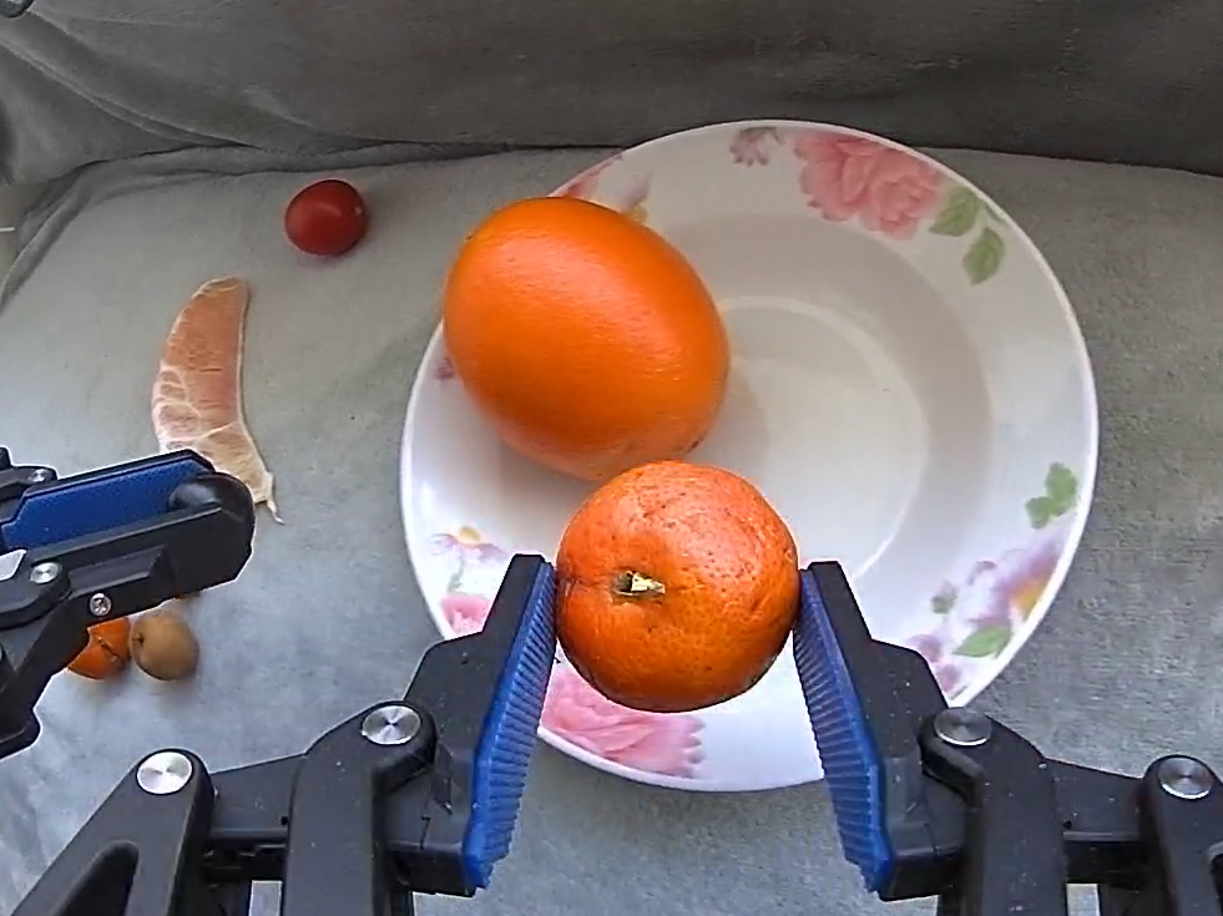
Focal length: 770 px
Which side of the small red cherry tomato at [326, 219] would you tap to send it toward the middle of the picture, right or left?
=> left
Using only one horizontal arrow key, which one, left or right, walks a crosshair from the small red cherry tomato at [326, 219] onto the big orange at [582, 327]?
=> right
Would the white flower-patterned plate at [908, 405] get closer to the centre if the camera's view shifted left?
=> no
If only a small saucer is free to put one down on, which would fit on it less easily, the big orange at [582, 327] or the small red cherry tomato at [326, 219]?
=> the big orange
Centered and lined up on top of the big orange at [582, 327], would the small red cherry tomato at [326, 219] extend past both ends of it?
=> no
